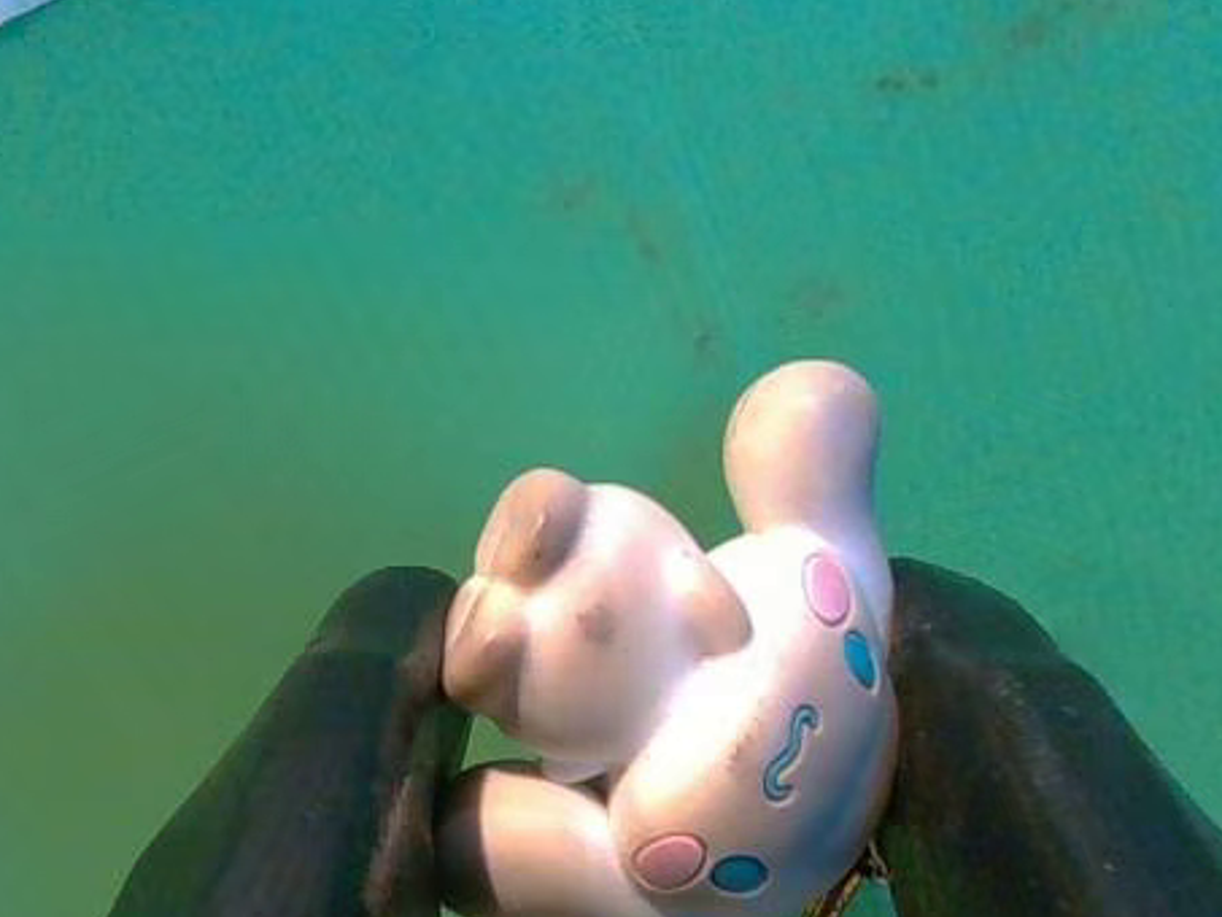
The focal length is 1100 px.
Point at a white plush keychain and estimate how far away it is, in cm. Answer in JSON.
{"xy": [700, 697], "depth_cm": 8.0}
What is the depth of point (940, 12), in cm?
11.2
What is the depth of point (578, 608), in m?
0.079
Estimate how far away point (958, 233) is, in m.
0.119
